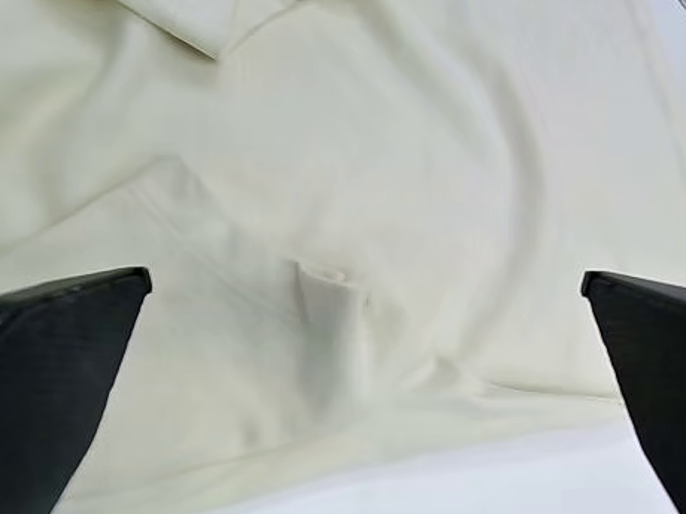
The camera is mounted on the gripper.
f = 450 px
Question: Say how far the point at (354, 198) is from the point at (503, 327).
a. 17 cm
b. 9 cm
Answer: b.

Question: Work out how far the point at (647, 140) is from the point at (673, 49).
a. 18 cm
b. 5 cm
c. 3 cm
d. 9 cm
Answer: d.

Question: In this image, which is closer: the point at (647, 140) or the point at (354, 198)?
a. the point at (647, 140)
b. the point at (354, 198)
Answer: b.

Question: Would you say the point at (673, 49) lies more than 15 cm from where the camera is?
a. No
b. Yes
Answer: b.

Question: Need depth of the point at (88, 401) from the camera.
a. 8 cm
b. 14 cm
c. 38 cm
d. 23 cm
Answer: a.

